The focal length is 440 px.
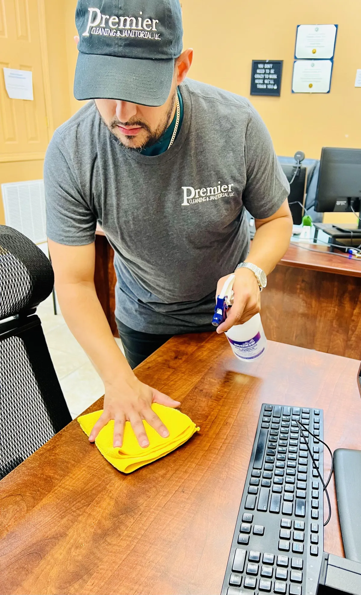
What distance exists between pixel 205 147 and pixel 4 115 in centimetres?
348

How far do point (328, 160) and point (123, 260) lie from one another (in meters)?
1.52

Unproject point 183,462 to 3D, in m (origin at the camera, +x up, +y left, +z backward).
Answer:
(-0.28, -0.01, -0.74)

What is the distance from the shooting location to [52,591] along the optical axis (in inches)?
21.0

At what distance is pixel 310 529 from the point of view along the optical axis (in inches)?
23.9

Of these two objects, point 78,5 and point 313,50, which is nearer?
point 78,5

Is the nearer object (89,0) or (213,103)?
(89,0)

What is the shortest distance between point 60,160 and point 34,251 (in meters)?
0.26

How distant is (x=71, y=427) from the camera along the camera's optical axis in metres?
0.82

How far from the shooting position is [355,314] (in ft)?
7.11

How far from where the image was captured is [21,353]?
85cm

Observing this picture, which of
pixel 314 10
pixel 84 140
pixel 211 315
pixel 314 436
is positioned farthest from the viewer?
pixel 314 10

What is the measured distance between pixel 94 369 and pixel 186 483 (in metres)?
2.02

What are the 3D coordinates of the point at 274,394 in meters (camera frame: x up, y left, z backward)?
(-0.20, -0.20, -0.92)

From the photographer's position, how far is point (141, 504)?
0.66 m

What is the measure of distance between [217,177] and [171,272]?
0.26 metres

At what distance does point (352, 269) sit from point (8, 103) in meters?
3.35

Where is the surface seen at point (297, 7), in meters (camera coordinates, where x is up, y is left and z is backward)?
(2.35, -0.95, -3.54)

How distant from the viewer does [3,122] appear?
3.85m

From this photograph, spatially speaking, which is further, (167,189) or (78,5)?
(167,189)

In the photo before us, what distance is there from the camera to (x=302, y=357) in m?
1.06

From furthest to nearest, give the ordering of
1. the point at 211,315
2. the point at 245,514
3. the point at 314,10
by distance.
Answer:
the point at 314,10, the point at 211,315, the point at 245,514

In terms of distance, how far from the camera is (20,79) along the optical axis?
12.8 ft
